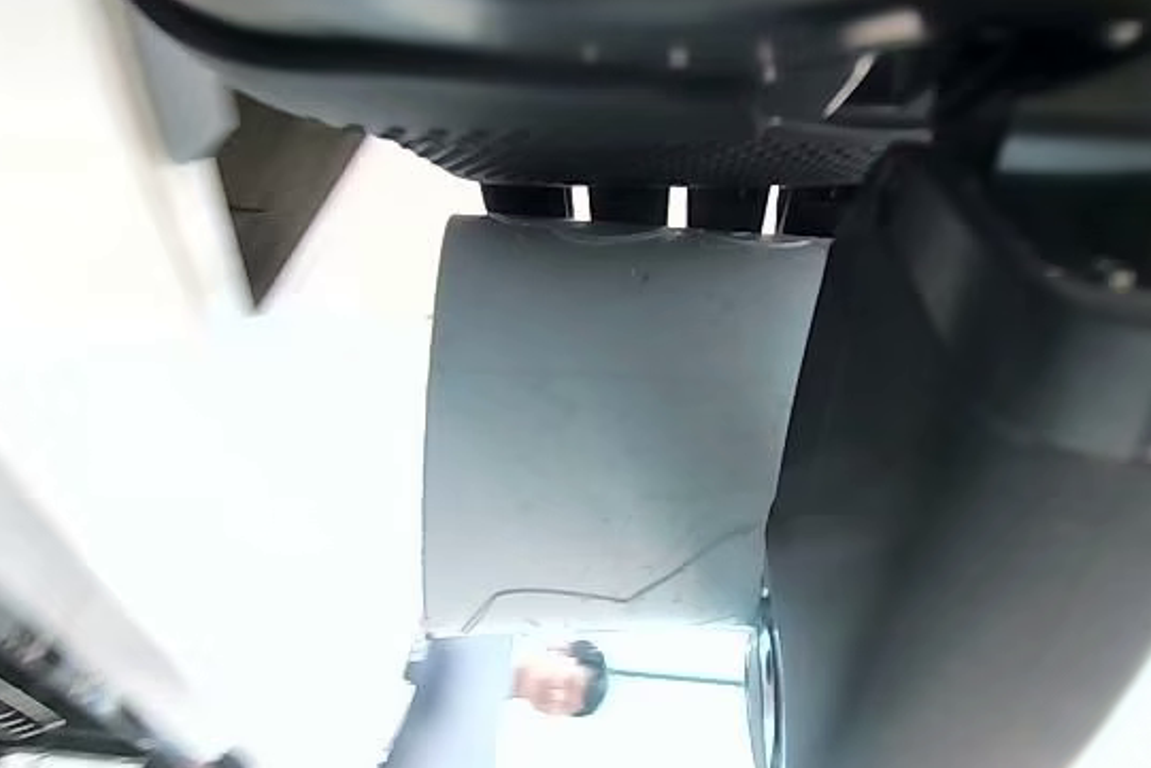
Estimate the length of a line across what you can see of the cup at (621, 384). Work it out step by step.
Actual size ≈ 6.4 cm
Opposite edges: (604, 625), (633, 231)
Apparent size = √((633 - 604)² + (625 - 231)²) = 395 px
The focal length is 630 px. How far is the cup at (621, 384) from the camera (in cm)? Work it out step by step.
Distance = focal length · actual size / apparent size = 630 · 6.4 / 395 = 10.2 cm
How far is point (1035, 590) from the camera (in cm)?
5.1
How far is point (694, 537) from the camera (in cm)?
9.8
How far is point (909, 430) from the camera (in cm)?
5.3
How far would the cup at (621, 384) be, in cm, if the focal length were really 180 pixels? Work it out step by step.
Distance = focal length · actual size / apparent size = 180 · 6.4 / 395 = 2.9 cm
